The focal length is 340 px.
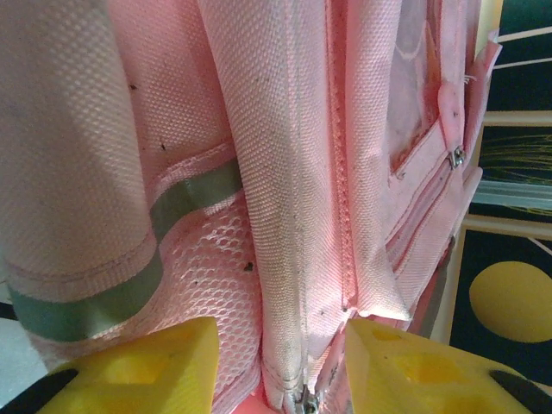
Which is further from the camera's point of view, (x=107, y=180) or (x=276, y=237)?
(x=276, y=237)

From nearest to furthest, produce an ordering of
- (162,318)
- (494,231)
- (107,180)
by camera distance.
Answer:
(107,180), (162,318), (494,231)

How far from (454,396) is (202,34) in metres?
0.092

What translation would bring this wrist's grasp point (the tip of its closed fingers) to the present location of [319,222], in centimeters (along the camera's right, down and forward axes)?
(1.2, -3.0, 1.1)

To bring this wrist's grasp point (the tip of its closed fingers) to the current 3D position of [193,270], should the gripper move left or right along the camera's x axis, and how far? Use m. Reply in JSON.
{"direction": "left", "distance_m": 0.023}

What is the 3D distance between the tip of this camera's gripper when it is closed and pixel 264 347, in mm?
22

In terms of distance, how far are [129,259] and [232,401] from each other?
6.6cm

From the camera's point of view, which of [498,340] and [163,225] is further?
[498,340]

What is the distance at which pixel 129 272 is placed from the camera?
0.232ft

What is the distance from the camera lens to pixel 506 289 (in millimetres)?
766

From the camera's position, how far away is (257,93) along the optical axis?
7.7cm

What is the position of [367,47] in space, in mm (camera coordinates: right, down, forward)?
(26, -45, 95)

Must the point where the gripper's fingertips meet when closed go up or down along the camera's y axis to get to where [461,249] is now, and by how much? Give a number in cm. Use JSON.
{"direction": "down", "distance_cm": 6.6}

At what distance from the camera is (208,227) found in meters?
0.093

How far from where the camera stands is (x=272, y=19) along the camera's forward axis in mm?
70

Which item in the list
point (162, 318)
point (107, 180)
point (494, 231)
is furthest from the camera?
point (494, 231)

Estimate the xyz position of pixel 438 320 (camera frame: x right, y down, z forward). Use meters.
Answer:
(0.380, 0.258, 0.784)

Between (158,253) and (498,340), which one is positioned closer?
(158,253)

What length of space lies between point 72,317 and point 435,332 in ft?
2.813

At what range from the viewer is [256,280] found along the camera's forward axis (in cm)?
10.4

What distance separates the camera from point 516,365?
70.0 centimetres

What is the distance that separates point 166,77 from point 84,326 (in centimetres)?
5.8

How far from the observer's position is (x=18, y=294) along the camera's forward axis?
0.066m

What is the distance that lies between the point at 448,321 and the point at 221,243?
83.6 centimetres

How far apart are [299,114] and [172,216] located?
4.1 centimetres

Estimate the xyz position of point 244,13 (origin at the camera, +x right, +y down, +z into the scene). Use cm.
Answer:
(-0.6, -4.0, 6.9)

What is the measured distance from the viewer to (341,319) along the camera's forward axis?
133mm
